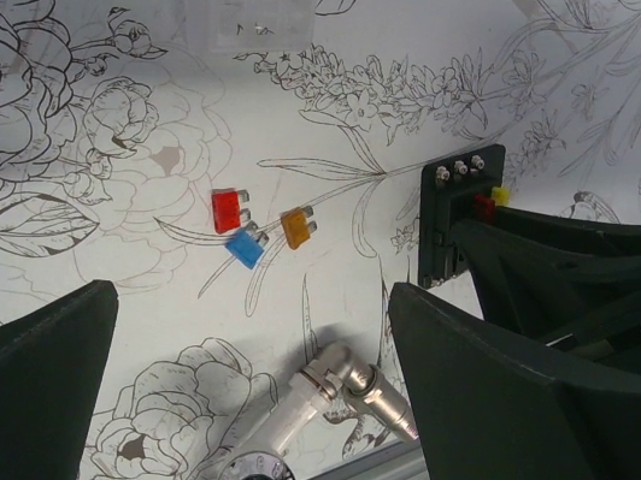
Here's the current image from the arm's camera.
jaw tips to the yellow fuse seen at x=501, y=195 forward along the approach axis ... 12.0 centimeters.
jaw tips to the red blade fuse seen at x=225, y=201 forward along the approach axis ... 7.3 centimeters.
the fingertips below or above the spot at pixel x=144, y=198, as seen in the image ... Below.
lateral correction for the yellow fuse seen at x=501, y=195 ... Right.
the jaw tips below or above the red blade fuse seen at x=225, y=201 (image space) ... Below.
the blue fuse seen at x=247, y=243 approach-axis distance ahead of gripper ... 6.6 centimeters.
